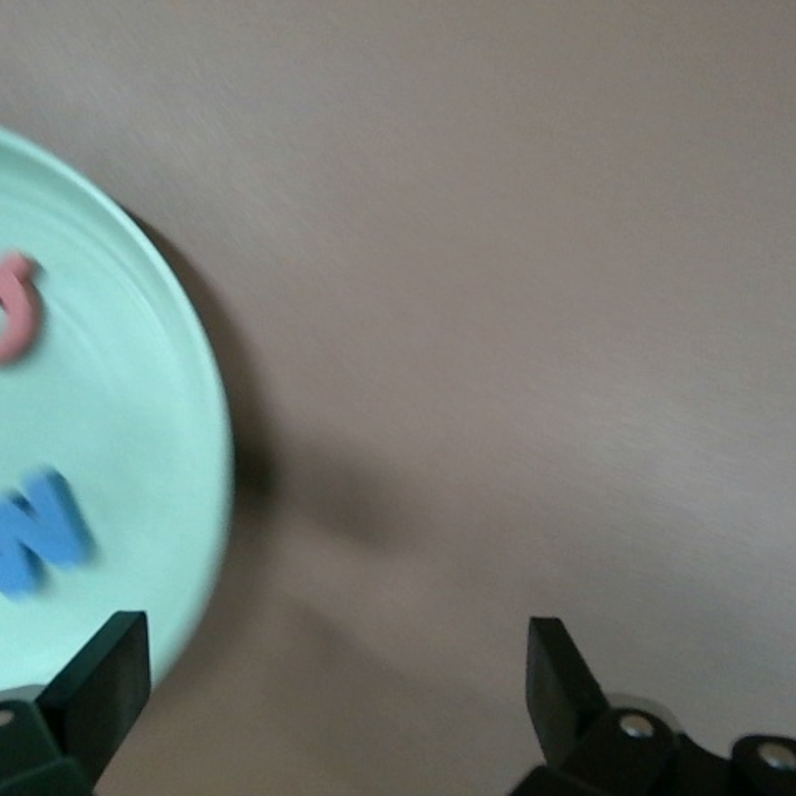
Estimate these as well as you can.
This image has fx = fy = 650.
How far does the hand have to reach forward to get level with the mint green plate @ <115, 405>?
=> 4 centimeters.
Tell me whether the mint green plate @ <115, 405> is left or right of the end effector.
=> Left.
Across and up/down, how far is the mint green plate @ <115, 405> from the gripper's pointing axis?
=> 7 centimeters to the left; 6 centimeters up.
